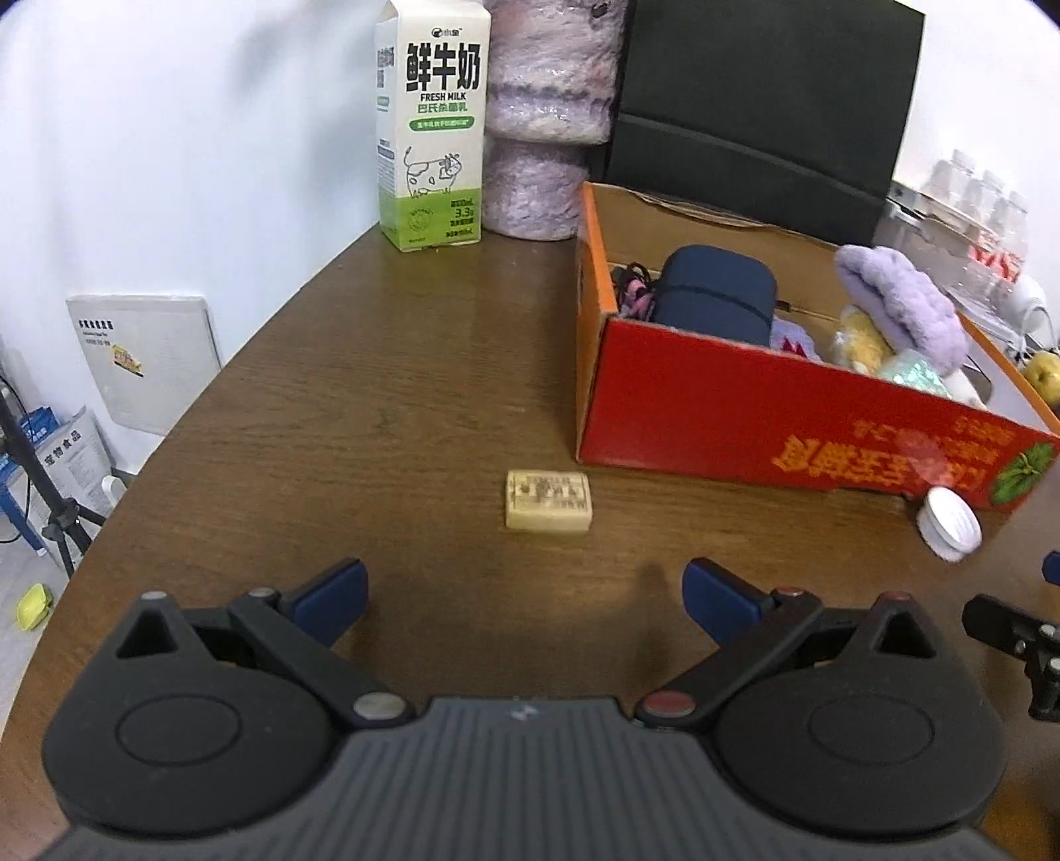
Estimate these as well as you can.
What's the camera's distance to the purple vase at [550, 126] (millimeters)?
331 millimeters.
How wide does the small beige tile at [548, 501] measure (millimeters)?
32 millimeters.
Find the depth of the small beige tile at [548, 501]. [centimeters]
17.9 centimeters.
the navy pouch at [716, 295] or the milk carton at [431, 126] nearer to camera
The navy pouch.
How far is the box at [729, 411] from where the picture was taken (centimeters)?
18.1 centimeters.
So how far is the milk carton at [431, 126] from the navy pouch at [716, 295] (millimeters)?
241 millimeters.
